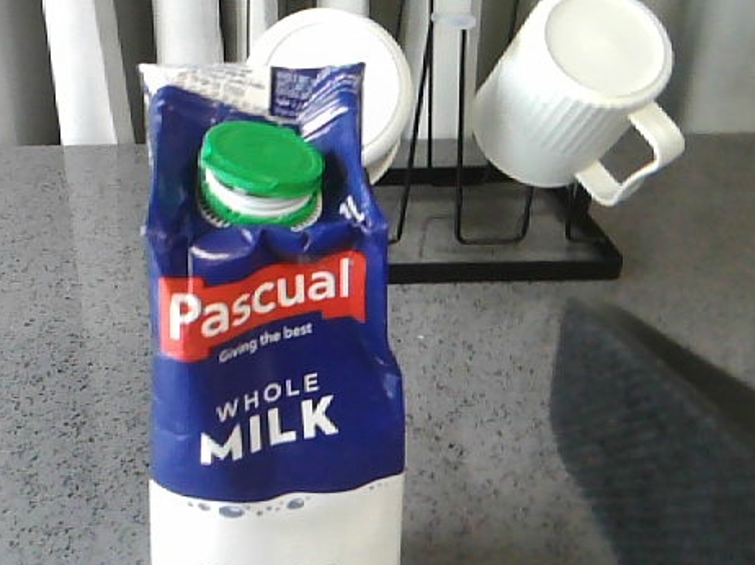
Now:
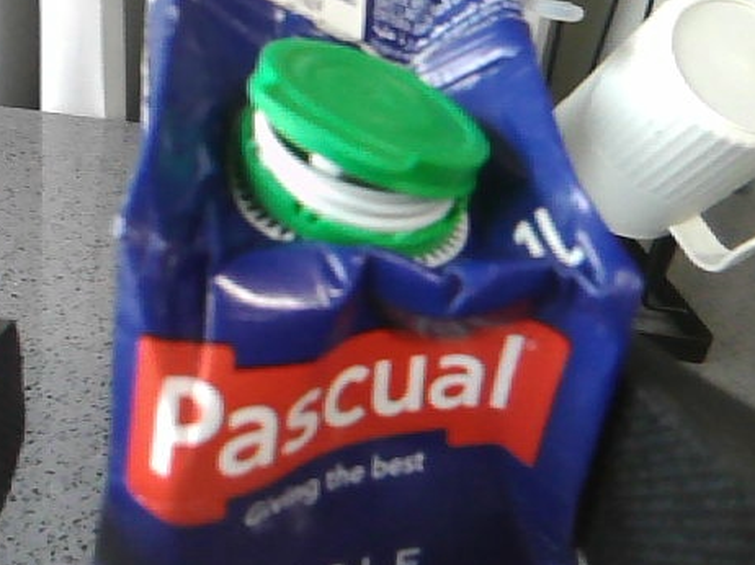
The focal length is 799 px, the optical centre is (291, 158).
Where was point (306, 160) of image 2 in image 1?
[230, 188]
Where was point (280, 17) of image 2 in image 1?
[218, 107]
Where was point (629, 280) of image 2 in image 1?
[381, 223]
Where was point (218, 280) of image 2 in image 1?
[192, 248]
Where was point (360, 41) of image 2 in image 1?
[266, 111]
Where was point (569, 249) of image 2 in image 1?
[359, 213]
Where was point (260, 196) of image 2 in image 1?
[212, 207]
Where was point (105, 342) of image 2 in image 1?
[142, 323]
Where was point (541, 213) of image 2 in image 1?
[349, 197]
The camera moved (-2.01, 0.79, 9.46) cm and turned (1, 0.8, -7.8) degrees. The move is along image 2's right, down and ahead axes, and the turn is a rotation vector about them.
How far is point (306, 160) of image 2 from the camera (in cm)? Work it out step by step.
Match in image 1: (230, 188)
Lens distortion: small
Without the rotation = (230, 188) rotated by (-1, -0.8, 7.8) degrees = (214, 193)
Shift in x = 214 - 306 = -92 px
Pixels from centre = 214 - 291 = -77 px
Depth = (focal length * move right - pixels from centre * move ahead) / shift = (799 * (-2.01) - (-77) * 9.46) / (-92) = (-1605.99 - (-728.42)) / (-92) = -877.57 / (-92) = 9.5 cm
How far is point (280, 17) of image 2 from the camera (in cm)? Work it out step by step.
Match in image 1: (218, 107)
Lens distortion: small
Without the rotation = (218, 107) rotated by (-1, -0.8, 7.8) degrees = (214, 111)
Shift in y = 111 - 17 = 94 px
Pixels from centre = 111 - 158 = -47 px
Depth = (focal length * move down - pixels from centre * move ahead) / shift = (799 * 0.79 - (-47) * 9.46) / 94 = (631.21 - (-444.62)) / 94 = 1075.83 / 94 = 11.4 cm
